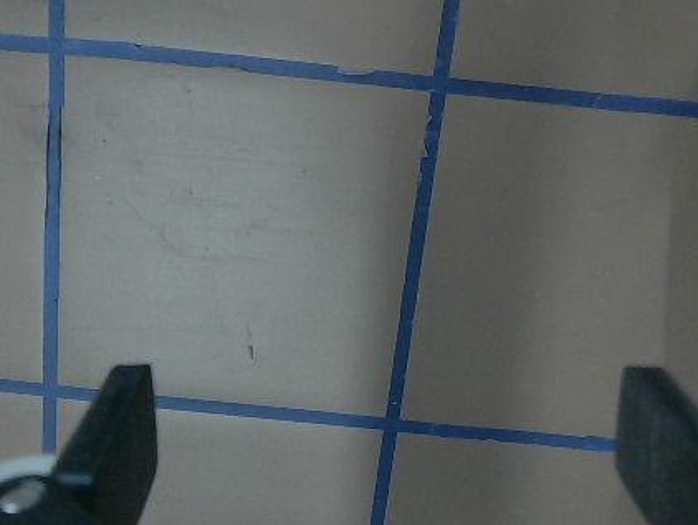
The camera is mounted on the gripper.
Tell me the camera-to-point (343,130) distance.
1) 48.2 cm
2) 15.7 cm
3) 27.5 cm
1) 48.2 cm
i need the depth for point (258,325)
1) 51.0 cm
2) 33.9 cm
1) 51.0 cm
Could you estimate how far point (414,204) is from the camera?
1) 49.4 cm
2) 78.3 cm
1) 49.4 cm
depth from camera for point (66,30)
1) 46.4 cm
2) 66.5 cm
1) 46.4 cm
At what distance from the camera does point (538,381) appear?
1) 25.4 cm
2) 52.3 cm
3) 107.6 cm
2) 52.3 cm
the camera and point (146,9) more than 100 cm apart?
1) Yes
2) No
2) No
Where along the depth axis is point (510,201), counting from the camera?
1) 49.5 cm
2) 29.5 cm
1) 49.5 cm
